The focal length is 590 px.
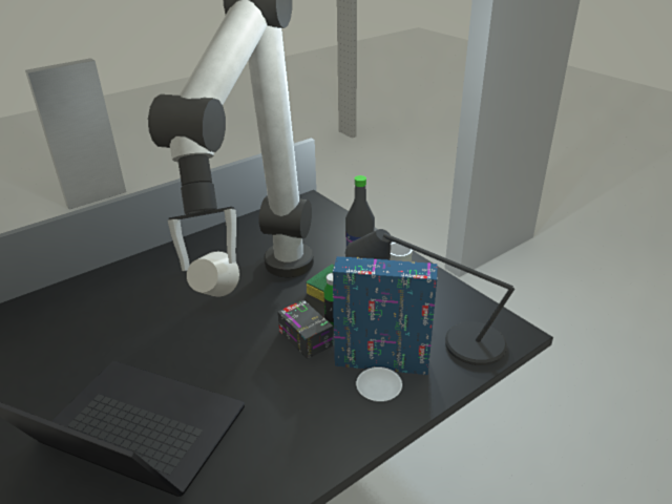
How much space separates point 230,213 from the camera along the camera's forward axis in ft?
3.78

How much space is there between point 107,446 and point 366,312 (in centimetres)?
56.2

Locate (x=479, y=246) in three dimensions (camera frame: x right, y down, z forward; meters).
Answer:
(0.693, -0.028, 2.860)

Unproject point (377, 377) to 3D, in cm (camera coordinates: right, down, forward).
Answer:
(9.2, 27.8, 131.1)

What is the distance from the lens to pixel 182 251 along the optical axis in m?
1.18

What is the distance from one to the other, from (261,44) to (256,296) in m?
0.64

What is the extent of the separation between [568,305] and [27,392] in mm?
2218

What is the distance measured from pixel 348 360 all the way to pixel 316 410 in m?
0.14

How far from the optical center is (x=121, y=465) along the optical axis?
1.03 meters

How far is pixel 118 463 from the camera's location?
1021mm

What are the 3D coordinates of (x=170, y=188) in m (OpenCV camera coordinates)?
(-0.483, -0.185, 1.732)

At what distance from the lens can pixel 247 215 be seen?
6.343 ft

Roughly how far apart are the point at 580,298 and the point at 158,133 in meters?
2.19

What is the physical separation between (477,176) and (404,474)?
1.30m

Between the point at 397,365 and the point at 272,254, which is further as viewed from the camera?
the point at 272,254

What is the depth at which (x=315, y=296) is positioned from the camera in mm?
1560

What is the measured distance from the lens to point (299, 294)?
1578 mm

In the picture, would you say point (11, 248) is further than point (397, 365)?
Yes

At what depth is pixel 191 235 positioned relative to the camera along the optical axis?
1.84m

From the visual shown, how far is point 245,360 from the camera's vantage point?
137.3 centimetres
